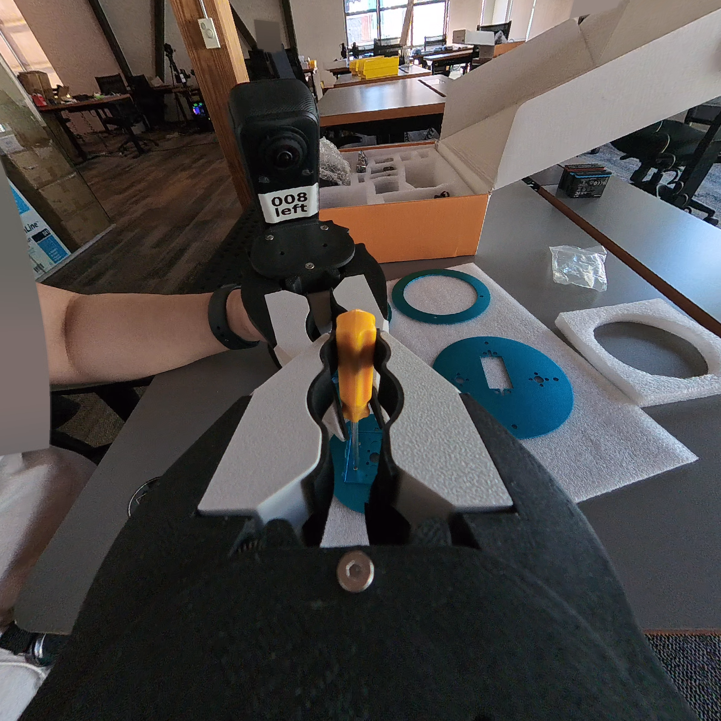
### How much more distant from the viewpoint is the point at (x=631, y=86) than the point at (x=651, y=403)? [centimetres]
7.5 centimetres.

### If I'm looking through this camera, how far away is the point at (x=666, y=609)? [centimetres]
16.6 centimetres.

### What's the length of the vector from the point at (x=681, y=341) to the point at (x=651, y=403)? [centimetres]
11.0 centimetres.

